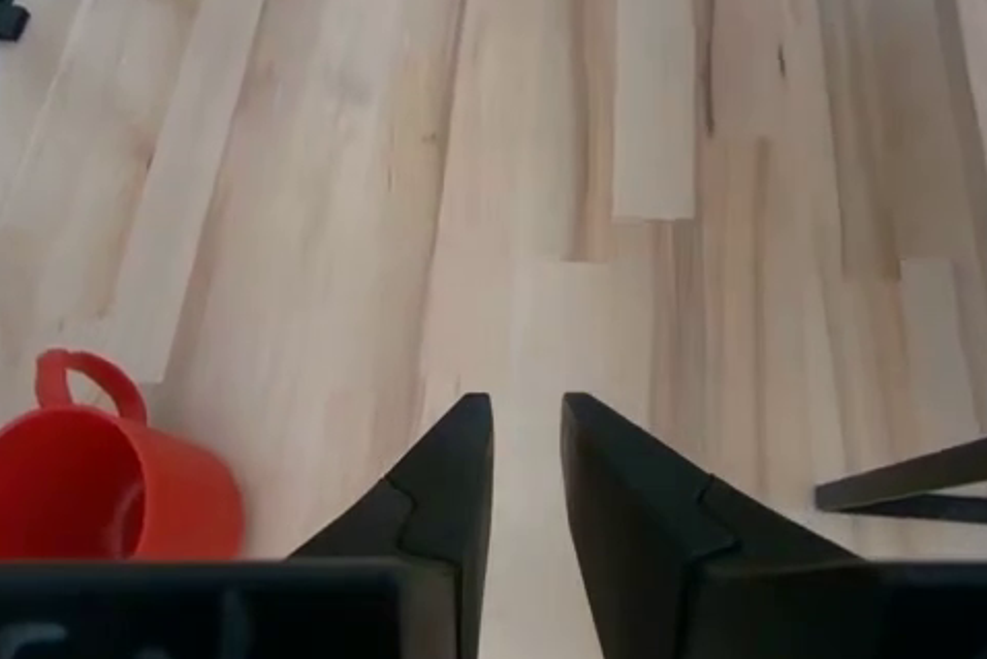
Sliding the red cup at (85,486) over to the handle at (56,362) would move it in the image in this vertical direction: up.
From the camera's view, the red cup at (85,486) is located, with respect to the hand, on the left.
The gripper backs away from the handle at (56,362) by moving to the right.
